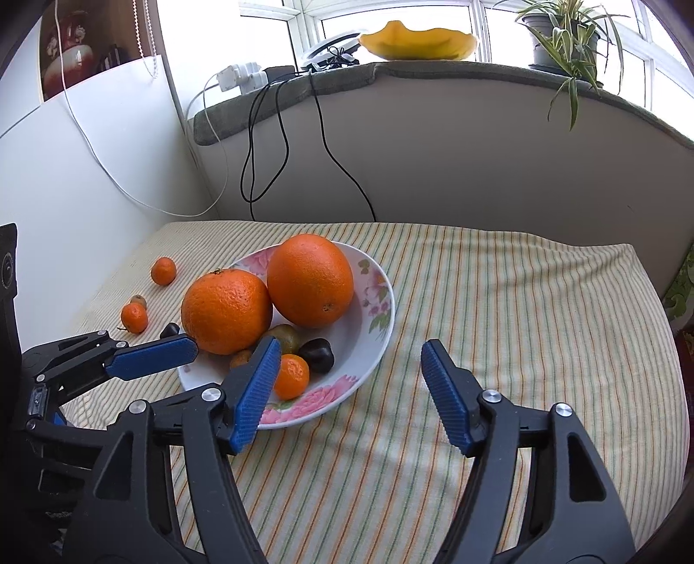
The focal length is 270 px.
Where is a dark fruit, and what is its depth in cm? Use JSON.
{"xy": [316, 351], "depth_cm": 16.8}
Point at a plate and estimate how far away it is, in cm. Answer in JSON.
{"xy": [360, 336], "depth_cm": 17.7}
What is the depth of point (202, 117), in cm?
43.2
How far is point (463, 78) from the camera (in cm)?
26.5
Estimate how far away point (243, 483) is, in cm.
12.1
